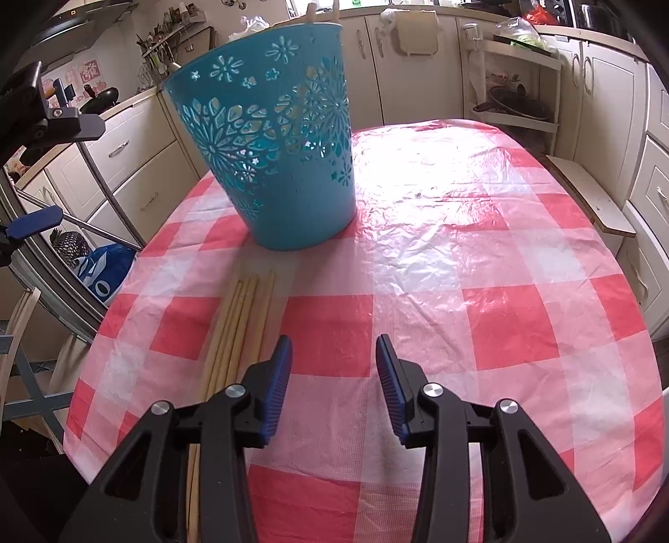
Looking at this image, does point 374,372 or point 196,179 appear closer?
point 374,372

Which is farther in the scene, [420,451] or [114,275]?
[114,275]

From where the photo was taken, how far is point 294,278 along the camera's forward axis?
18.4 centimetres

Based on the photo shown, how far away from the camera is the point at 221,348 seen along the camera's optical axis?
15.3 cm

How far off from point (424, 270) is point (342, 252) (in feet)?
0.202

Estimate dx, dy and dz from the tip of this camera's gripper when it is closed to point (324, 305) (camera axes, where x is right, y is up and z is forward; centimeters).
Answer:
(-0.8, 2.0, 3.3)

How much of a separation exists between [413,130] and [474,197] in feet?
0.609

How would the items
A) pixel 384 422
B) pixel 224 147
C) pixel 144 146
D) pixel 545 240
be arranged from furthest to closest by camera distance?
pixel 144 146, pixel 545 240, pixel 224 147, pixel 384 422

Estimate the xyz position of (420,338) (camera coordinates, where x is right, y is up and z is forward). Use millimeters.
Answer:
(47, -32, 134)

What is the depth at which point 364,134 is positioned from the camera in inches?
13.48

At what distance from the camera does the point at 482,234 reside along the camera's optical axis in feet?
0.568

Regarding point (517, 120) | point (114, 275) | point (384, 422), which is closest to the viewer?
point (384, 422)

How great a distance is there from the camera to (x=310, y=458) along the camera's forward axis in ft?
0.331

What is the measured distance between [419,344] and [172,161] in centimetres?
152.6

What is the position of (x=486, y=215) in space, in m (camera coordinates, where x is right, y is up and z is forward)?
(0.128, 0.054, 0.185)

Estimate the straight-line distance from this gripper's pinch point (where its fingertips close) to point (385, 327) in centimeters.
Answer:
3.3

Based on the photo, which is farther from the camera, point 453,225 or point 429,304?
point 453,225

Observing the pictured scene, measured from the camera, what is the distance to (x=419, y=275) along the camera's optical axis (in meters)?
0.163

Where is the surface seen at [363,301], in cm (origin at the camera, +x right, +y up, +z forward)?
(1.8, -1.3, 15.9)

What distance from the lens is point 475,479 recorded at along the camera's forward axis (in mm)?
76

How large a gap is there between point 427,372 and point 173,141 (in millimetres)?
1594

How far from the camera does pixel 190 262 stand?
0.727 feet

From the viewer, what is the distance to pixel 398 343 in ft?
0.444

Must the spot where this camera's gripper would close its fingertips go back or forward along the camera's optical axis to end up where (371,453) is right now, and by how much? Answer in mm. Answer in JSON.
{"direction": "back", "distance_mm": 30}

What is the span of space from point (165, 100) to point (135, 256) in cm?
100.5

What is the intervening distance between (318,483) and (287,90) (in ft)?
0.652

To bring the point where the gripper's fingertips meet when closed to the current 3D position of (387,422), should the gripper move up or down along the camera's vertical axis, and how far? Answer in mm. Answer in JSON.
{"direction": "down", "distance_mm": 32}
